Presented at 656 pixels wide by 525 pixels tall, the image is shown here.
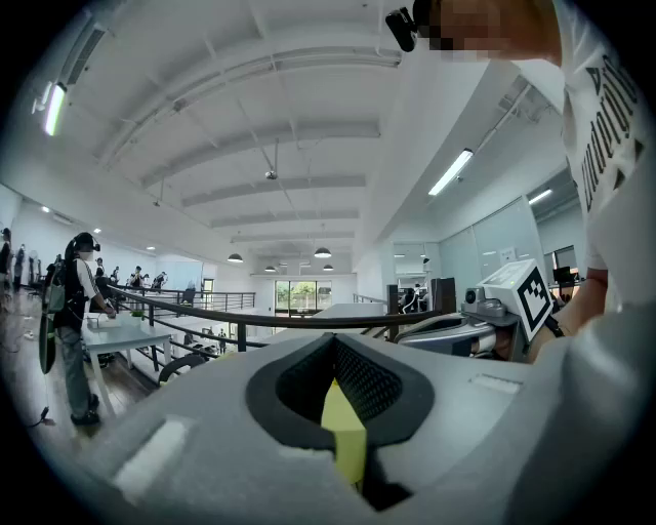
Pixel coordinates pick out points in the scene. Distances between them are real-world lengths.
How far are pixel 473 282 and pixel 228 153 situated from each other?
5.358 meters

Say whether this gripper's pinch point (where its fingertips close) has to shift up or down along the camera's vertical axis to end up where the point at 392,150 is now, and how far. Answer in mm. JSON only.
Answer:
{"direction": "up", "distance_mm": 1530}

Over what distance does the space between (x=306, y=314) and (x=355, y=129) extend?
22.367 ft

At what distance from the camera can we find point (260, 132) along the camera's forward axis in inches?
81.76

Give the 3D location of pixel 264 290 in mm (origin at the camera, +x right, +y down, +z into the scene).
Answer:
(-3219, 1683, 6970)

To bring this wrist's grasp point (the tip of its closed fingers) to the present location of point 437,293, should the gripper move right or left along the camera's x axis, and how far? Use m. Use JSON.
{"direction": "right", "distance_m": 0.871}

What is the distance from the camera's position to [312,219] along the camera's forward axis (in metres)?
5.155

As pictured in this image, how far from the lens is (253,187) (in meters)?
3.605

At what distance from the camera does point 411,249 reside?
12.578 ft

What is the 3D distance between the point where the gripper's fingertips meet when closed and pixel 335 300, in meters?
7.089

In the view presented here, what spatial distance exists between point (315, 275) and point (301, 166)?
4.850m

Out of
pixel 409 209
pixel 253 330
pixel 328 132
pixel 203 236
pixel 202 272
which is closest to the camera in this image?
pixel 409 209

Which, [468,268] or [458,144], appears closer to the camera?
[458,144]

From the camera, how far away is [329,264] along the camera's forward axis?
7204 millimetres

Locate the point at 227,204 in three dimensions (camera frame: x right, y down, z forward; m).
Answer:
(-3.222, -1.576, 4.081)

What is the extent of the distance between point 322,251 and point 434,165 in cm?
392.7

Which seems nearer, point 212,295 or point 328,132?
point 328,132

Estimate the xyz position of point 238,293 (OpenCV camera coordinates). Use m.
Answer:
(-4.393, 1.789, 6.483)

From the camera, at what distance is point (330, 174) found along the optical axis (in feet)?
11.118

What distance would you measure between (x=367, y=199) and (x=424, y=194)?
2.503m

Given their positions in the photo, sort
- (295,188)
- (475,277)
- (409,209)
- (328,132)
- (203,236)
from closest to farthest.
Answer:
1. (409,209)
2. (328,132)
3. (475,277)
4. (295,188)
5. (203,236)

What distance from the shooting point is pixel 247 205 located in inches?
169.25

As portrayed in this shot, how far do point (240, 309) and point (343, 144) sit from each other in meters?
7.501

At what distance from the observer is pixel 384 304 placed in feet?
9.084

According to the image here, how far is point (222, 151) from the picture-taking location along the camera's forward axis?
2146 millimetres

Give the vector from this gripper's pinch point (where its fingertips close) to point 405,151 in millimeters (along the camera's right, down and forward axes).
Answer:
(811, -1222, 1322)
